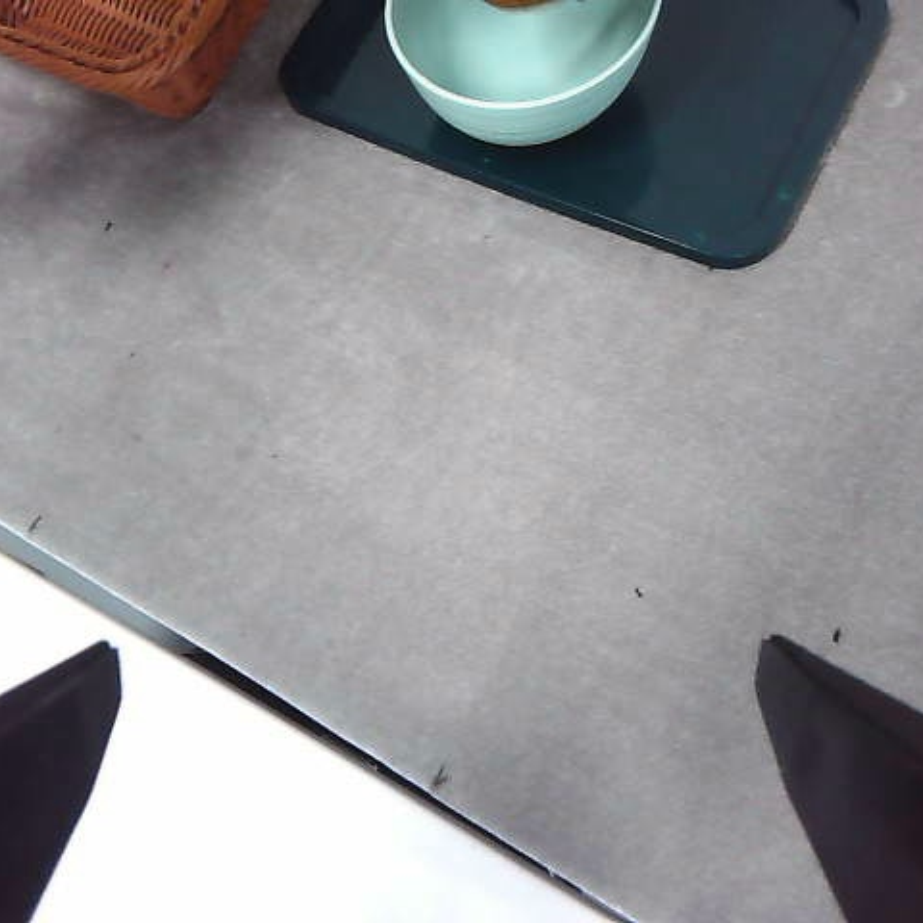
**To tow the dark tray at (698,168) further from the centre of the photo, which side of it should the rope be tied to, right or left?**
right

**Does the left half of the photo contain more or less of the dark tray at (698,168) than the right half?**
less

